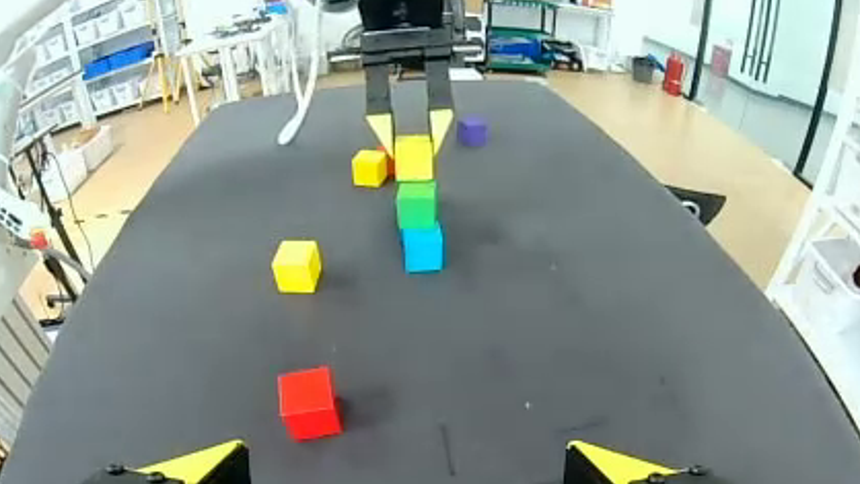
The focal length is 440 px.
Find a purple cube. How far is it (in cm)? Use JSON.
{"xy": [472, 130], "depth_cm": 54.1}
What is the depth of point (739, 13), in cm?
268.6
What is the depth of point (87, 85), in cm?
329.9
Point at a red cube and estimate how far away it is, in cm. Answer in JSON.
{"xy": [307, 402], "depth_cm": 23.2}
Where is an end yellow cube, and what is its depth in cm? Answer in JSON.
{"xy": [371, 165], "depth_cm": 45.7}
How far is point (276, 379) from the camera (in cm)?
28.0
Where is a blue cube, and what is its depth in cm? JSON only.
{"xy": [424, 250], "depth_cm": 35.0}
